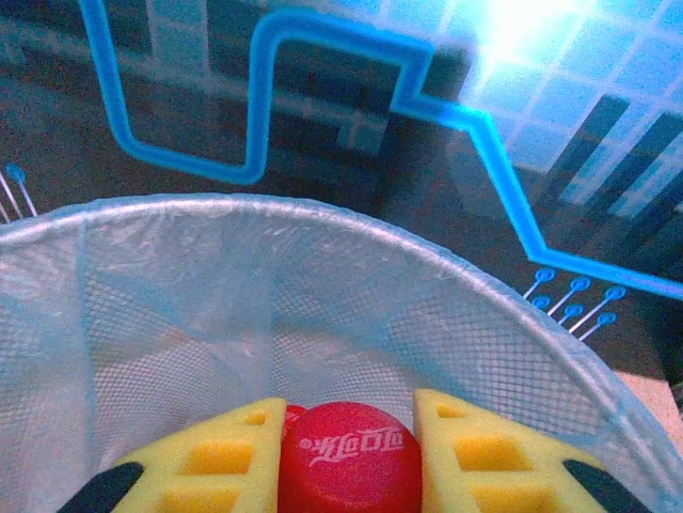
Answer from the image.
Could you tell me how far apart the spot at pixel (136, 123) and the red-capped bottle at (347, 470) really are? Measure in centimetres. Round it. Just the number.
35
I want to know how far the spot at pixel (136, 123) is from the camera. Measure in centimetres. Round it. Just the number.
34
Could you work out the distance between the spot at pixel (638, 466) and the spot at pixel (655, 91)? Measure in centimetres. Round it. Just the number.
25
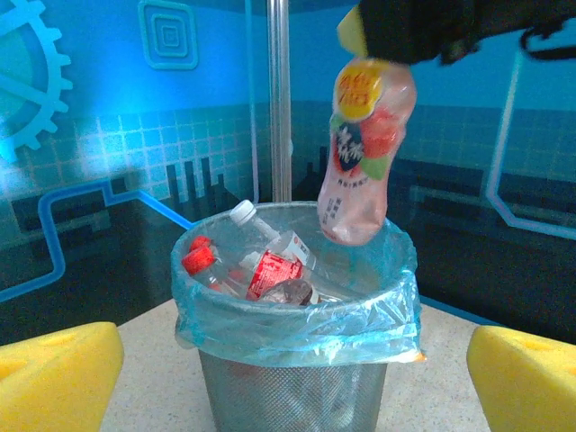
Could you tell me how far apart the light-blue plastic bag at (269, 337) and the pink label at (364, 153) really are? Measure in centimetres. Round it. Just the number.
17
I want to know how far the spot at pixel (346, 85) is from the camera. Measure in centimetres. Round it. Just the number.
28
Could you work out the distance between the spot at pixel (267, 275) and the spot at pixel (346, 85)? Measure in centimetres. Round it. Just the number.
21
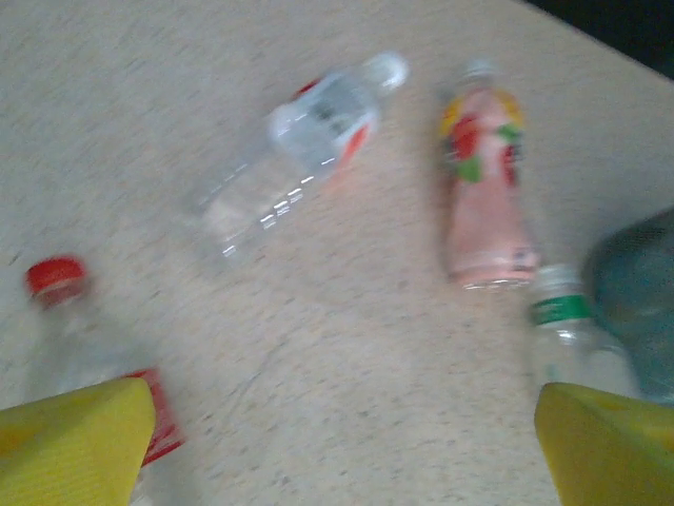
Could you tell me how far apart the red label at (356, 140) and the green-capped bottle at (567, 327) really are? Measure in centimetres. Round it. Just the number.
22
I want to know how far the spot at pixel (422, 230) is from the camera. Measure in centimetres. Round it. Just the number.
36
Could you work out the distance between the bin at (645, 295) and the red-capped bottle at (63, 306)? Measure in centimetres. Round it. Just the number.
41
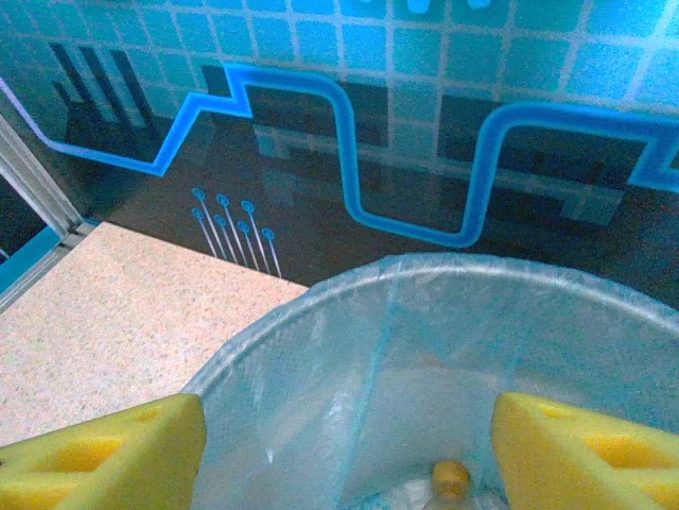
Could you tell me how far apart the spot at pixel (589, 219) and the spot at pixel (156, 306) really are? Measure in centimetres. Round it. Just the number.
51
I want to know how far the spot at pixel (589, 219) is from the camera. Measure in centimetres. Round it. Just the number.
31
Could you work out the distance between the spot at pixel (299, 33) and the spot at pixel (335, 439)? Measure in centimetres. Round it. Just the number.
28
